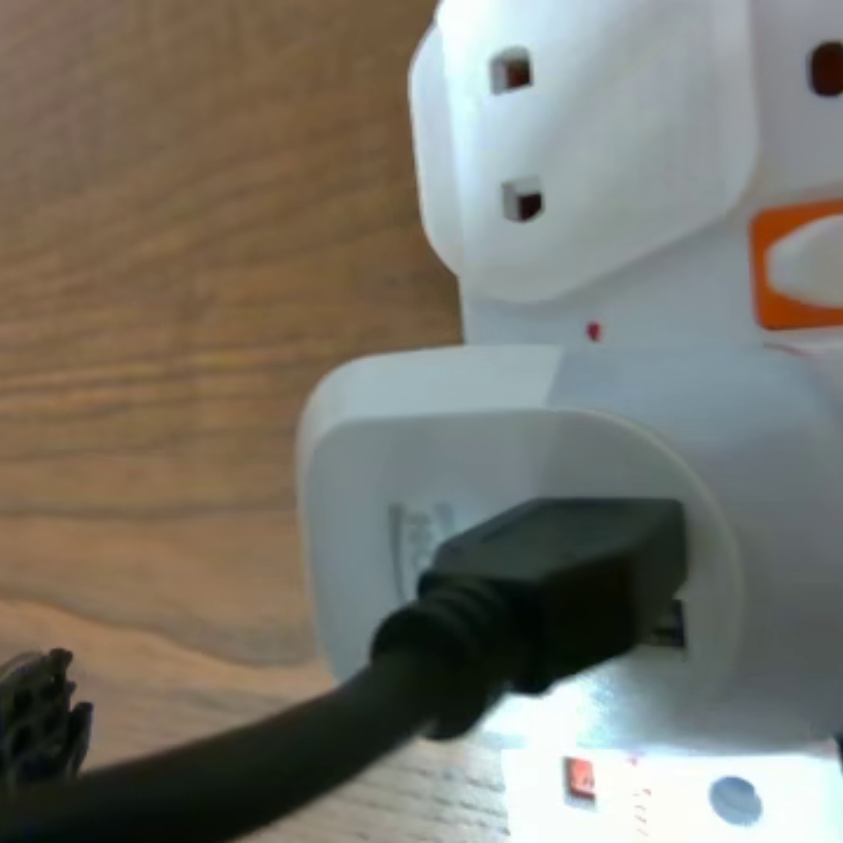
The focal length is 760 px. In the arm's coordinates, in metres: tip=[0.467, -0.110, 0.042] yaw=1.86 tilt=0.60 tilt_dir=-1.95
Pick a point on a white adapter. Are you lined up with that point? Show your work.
White adapter: at (450, 432)
Going straight down, the gripper lands at: (558, 587)
Error right in the image ≈ 0.007 m, after correcting for the viewing angle (in raw pixels, the point is left of the landing spot)
Error up in the image ≈ 0.034 m
Image right, in the arm's axes = (cos(yaw), sin(yaw)) = (cos(1.86), sin(1.86)) = (-0.285, 0.958)
Image up, in the arm's axes = (-sin(yaw), cos(yaw)) = (-0.958, -0.285)
Move = error right × image right + error up × image up = 0.007 × (-0.285, 0.958) + 0.034 × (-0.958, -0.285) = (-0.035, -0.003) m
Target = tip + move = (0.467, -0.110) + (-0.035, -0.003) = (0.432, -0.113) m
Distance to move = √((-0.035)² + (-0.003)²) = 0.035 m
Lined up (within 0.02 m)? 0.035 ≥ 0.02, so no
